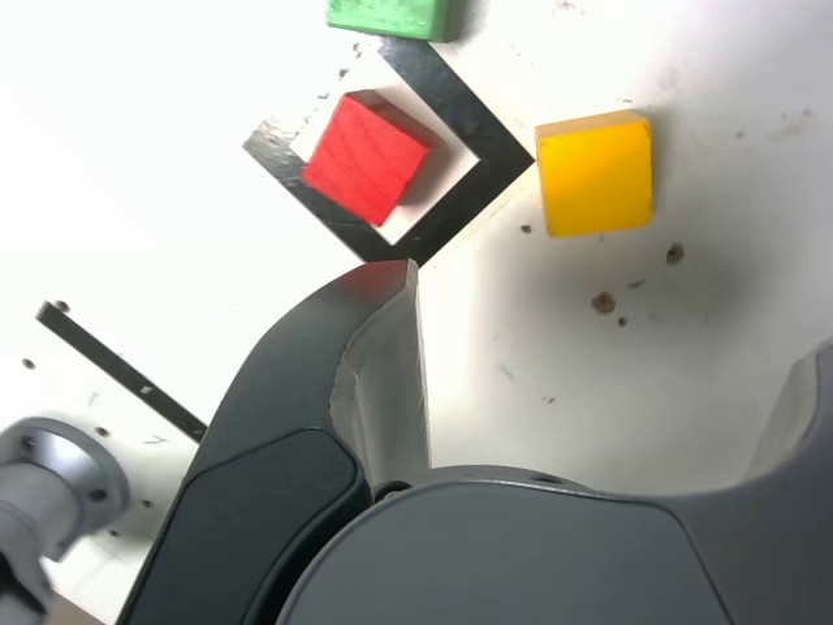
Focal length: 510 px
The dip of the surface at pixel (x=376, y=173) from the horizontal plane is 1°.
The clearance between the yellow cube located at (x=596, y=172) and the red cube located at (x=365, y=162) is 4.2 cm.
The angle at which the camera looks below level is 62°.
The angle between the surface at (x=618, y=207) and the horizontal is 2°.
